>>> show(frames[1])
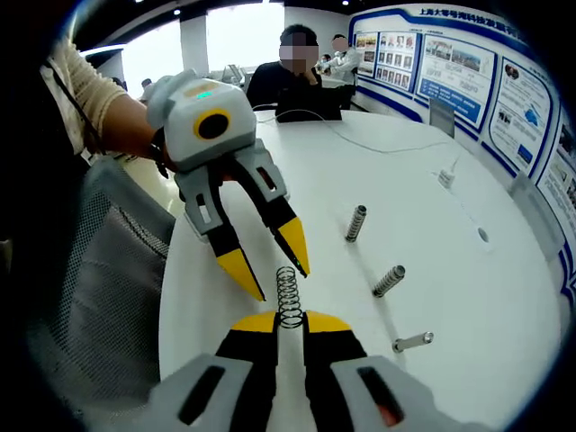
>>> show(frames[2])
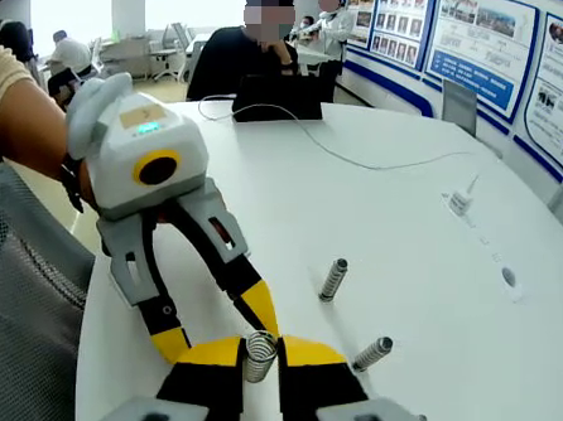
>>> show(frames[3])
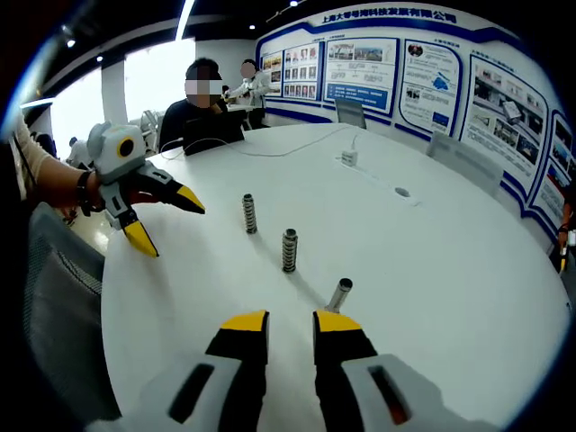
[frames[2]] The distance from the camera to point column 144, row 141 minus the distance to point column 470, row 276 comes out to -7.6 in.
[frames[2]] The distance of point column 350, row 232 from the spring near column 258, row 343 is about 10.2 in.
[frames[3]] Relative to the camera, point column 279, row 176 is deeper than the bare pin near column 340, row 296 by 10.4 in.
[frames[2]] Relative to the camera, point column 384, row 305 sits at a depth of 10.5 in.
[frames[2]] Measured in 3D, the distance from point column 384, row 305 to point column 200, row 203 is 8.7 in.
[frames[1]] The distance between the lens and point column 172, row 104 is 3.8 in.
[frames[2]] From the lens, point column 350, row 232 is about 13.8 in away.
